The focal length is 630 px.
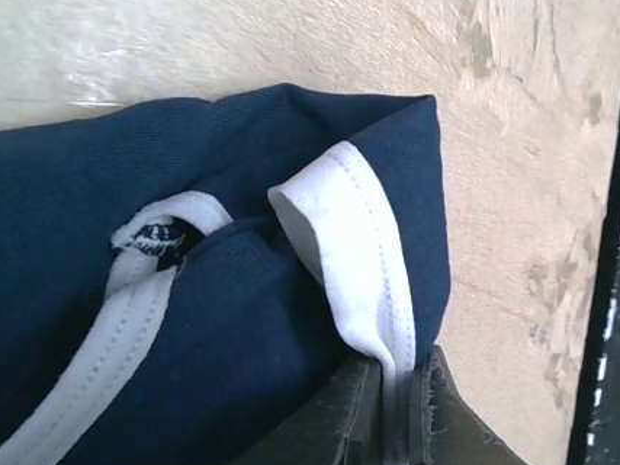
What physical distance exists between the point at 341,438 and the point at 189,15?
0.276 feet

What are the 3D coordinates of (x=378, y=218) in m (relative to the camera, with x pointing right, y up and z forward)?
(0.013, 0.003, 0.116)

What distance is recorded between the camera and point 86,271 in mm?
114

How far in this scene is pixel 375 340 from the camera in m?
0.120

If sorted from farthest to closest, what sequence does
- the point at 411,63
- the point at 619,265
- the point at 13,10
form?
the point at 619,265
the point at 411,63
the point at 13,10

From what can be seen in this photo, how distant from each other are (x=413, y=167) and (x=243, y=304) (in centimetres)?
4.1

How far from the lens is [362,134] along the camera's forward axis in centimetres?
11.9

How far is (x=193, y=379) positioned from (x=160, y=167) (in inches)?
1.51

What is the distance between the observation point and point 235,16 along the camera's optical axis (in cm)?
13.2

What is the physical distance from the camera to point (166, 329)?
4.36 inches

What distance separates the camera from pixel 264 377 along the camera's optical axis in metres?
0.119

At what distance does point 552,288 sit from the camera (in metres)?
0.231

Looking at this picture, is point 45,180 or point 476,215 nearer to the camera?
point 45,180

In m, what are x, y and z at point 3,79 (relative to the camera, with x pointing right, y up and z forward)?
(-0.047, 0.024, 0.109)

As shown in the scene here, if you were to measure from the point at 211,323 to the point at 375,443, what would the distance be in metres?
0.041

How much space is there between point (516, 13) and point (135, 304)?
149mm

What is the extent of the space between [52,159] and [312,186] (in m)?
0.041

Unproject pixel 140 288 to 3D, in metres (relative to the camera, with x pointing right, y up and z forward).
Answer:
(-0.027, -0.009, 0.111)

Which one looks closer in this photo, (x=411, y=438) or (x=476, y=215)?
(x=411, y=438)

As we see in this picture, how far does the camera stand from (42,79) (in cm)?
11.2

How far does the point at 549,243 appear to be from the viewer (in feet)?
0.740

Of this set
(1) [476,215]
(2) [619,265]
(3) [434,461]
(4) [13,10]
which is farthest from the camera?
(2) [619,265]

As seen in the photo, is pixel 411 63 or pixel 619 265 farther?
pixel 619 265
